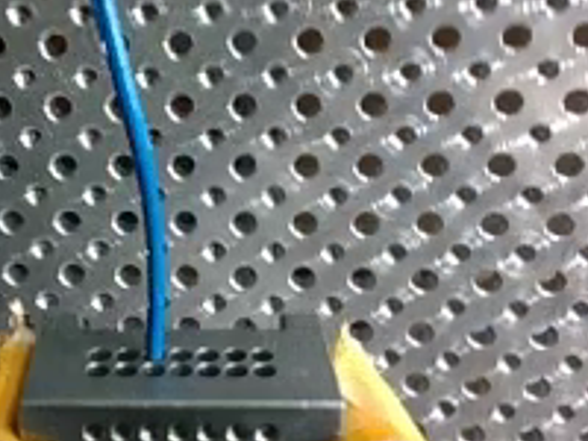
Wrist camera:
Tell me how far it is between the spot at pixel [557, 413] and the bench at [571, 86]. 11.6 cm
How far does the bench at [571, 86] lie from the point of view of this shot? 28.3 cm
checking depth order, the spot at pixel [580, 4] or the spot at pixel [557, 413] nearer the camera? the spot at pixel [580, 4]
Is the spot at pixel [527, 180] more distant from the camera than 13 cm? yes
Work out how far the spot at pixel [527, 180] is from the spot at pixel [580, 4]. 5.4 cm
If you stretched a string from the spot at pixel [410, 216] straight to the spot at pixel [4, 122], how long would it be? 13.6 cm
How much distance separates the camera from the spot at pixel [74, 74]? 27.8 cm
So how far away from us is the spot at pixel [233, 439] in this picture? 12.2 cm
